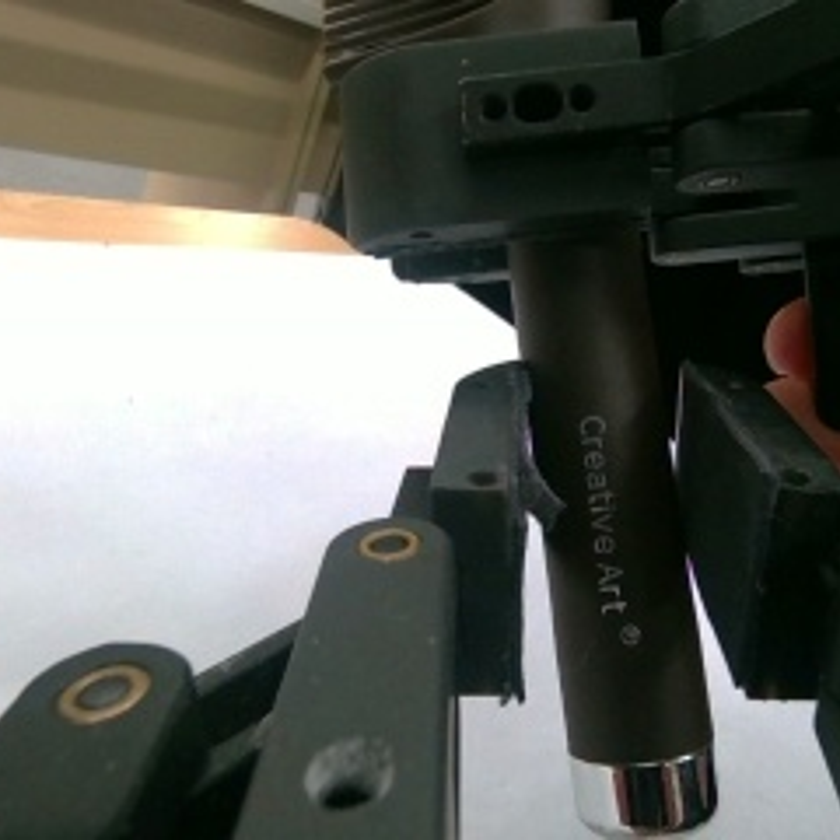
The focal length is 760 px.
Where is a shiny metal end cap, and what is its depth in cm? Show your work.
Position in the image: (642, 799)
Endpoints: (578, 802), (714, 788)
Size in the image = sqrt((714 - 578)**2 + (802 - 788)**2) = 137 px
Actual size ~ 1.7 cm
Depth = focal length * actual size / size in the image = 760 * 1.7 / 137 = 9.4 cm
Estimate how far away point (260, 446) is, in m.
0.258
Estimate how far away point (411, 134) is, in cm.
8.0
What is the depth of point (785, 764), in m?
0.226
